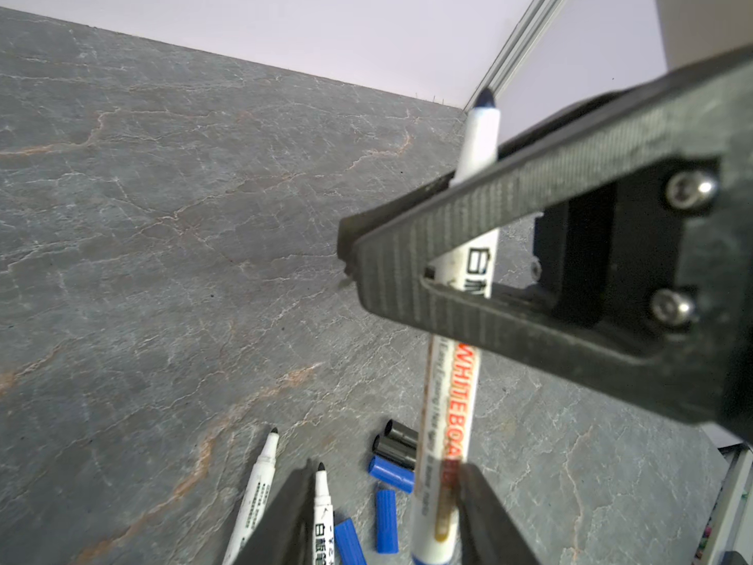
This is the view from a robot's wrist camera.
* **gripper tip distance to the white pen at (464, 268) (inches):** 2.4
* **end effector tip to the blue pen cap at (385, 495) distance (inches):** 6.5
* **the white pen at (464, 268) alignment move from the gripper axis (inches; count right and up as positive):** 0.8, 2.2
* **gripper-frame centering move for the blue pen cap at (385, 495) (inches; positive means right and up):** 0.3, -5.4
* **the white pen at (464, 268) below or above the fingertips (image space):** above
